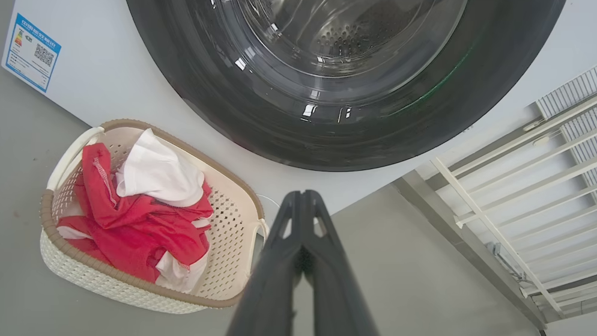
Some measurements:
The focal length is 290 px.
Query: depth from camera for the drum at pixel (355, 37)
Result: Approx. 42.9 cm
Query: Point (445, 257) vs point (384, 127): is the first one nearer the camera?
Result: No
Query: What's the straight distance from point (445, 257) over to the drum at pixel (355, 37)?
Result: Approx. 176.3 cm
